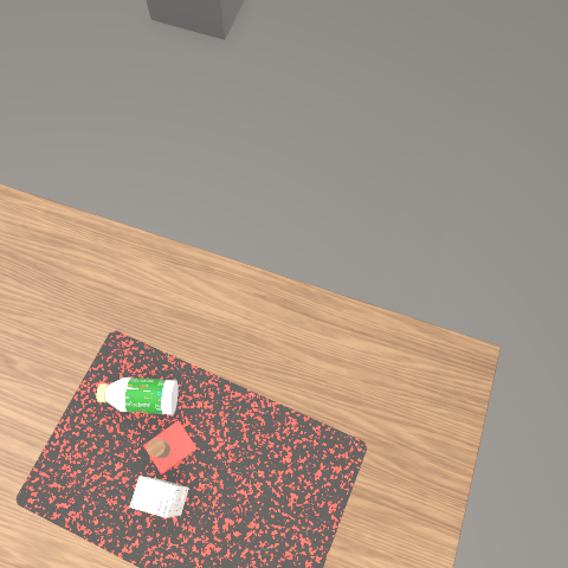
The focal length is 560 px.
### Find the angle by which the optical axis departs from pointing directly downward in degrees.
21

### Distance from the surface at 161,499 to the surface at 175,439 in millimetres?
144

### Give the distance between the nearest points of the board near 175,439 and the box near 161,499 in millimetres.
8

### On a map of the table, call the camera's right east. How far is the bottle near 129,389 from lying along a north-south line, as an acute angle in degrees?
89

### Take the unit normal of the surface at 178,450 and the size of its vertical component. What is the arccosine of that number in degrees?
0

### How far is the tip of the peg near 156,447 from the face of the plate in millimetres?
45

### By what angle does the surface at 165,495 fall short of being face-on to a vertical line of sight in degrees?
1

